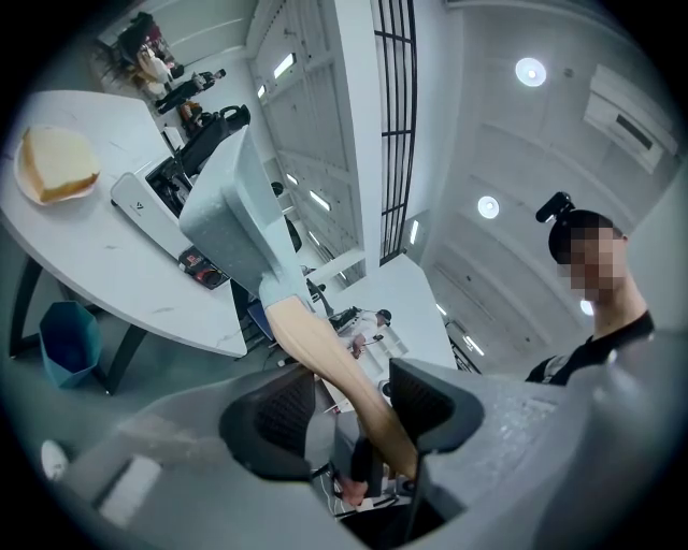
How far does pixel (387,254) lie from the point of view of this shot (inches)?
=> 175 inches
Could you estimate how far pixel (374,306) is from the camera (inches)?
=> 148 inches
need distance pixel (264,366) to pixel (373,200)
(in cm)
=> 297 centimeters
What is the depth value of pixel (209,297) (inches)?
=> 14 inches
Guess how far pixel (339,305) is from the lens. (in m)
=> 3.90 meters
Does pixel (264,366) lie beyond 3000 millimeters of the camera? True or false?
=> False
